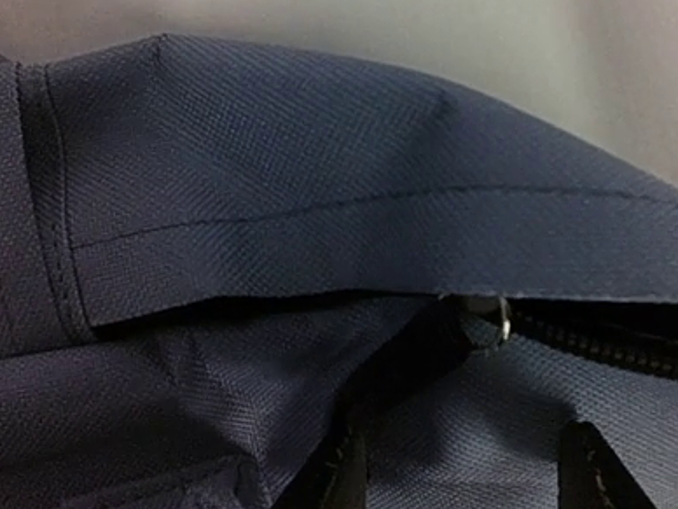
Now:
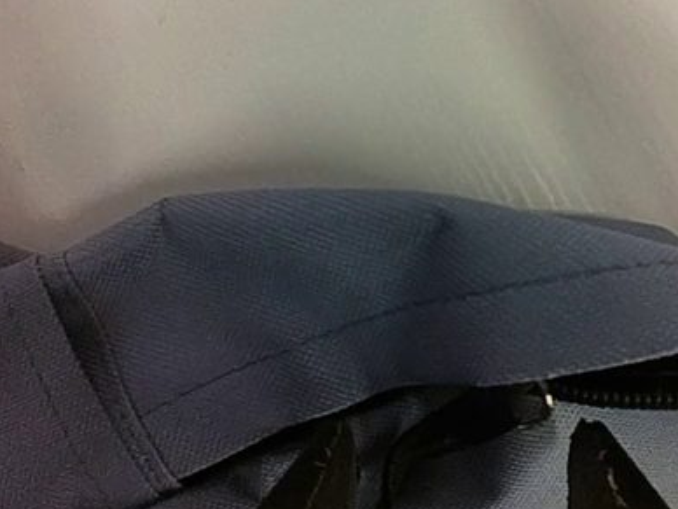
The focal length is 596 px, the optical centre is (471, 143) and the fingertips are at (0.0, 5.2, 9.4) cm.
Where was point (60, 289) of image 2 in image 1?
[32, 98]
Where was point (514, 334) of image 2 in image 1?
[489, 240]
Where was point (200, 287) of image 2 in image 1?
[172, 131]
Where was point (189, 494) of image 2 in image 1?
[100, 348]
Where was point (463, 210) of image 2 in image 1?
[468, 99]
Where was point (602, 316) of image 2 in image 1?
[592, 242]
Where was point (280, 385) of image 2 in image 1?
[226, 253]
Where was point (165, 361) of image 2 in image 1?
[115, 198]
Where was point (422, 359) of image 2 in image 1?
[383, 257]
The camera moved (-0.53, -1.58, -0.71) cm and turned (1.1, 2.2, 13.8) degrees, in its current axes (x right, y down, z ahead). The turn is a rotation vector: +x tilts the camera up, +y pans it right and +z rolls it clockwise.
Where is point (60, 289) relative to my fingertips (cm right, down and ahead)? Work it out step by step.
Match in image 1: (32, 98)
Lens distortion: too large to triangulate
Depth ≈ 9.5 cm
Right of the camera ≈ -8.0 cm
Down from the camera ≈ 2.9 cm
From the fingertips = (right, down, depth) - fingertips = (-8.0, 2.9, 9.5) - (0.0, 5.2, 9.4) = (-8.0, -2.3, 0.1) cm
Between the fingers? no
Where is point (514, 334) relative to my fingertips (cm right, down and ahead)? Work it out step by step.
Match in image 1: (489, 240)
Lens distortion: small
Corrected for the turn = (489, 240) rotated by (-1.1, -2.2, -13.8) degrees = (490, 247)
Shift in y = 247 - 334 = -87 px
Pixels from centre = 247 - 143 = 104 px
Depth = (focal length · move down - pixels from centre · move ahead) / shift = (596 · (-1.58) - 104 · (-0.71)) / (-87) = (-941.68 - (-73.84)) / (-87) = -867.84 / (-87) = 10.0 cm
Right of the camera = (x - centre x) · depth / focal length = (514 - 471) · 10.0 / 596 = 0.7 cm
Down from the camera = (y - centre y) · depth / focal length = (334 - 143) · 10.0 / 596 = 3.2 cm
From the fingertips = (right, down, depth) - fingertips = (0.7, 3.2, 10.0) - (0.0, 5.2, 9.4) = (0.7, -2.0, 0.6) cm
Between the fingers? maybe
